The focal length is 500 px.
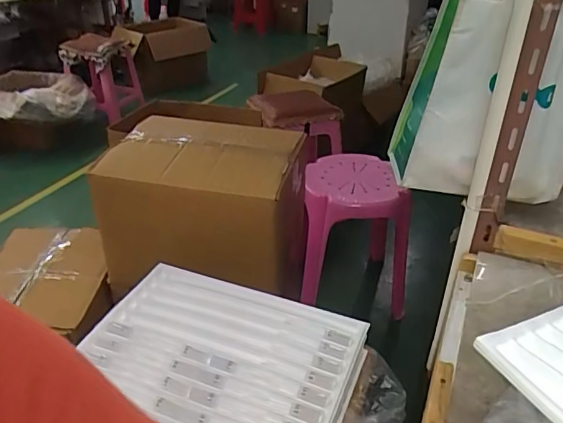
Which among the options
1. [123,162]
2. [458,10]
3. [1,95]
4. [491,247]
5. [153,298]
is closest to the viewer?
[458,10]

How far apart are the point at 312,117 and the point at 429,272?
705mm

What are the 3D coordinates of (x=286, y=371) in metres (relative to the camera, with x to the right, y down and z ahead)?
(0.008, 0.230, 0.715)

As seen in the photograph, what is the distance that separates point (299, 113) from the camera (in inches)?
73.77

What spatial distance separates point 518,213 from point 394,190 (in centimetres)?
60.0

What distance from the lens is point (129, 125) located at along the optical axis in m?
1.635

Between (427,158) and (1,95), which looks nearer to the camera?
(427,158)

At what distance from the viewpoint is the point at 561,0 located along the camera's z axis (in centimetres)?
54.9

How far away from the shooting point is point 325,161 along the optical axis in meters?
1.594

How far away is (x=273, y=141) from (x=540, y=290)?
720 millimetres

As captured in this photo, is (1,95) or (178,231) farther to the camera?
(1,95)

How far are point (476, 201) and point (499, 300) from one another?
14.1 cm

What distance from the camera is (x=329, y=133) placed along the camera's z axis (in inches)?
72.79

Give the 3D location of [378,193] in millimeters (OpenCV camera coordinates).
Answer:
(280, -51, 1434)

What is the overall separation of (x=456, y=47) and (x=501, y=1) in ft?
0.222

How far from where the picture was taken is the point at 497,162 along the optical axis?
66.6 centimetres

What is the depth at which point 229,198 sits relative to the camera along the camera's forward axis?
40.06 inches

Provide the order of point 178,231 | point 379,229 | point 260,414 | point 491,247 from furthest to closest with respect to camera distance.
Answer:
point 379,229, point 178,231, point 491,247, point 260,414

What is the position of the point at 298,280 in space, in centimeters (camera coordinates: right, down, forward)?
(6.0, 24.3, 175.4)

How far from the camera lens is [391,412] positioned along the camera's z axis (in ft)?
2.456

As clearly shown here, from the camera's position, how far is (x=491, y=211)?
27.88 inches

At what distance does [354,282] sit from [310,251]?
0.340 meters
